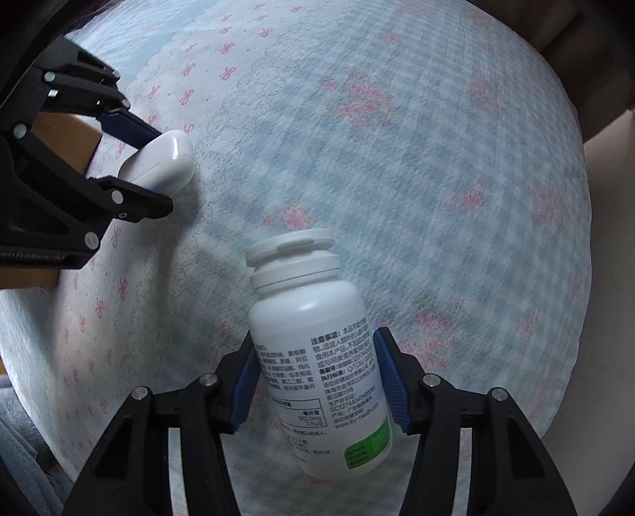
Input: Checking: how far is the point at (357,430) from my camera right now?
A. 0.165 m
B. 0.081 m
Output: B.
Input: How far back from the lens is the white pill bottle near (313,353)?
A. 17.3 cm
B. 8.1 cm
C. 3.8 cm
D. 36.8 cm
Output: B.
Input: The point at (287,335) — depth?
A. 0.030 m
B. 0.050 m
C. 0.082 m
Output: C.
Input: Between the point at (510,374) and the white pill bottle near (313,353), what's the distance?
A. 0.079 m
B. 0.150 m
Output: B.
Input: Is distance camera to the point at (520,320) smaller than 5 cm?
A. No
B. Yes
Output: A.
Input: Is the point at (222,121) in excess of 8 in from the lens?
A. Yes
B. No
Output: B.
